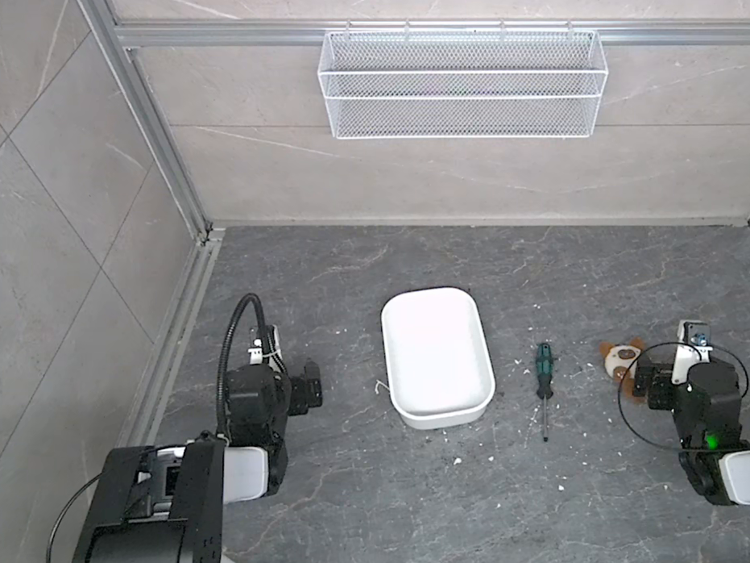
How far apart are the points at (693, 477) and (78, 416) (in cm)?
87.8
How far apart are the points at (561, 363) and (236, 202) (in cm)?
73.1
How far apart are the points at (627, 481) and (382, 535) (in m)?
0.374
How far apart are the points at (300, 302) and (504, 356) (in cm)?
39.5
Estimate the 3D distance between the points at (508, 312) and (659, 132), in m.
0.440
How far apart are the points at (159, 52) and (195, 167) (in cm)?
24.3
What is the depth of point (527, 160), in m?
1.147
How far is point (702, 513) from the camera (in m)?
0.863
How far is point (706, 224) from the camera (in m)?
1.258
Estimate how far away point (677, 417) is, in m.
0.804
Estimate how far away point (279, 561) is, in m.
0.820
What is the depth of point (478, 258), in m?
1.177
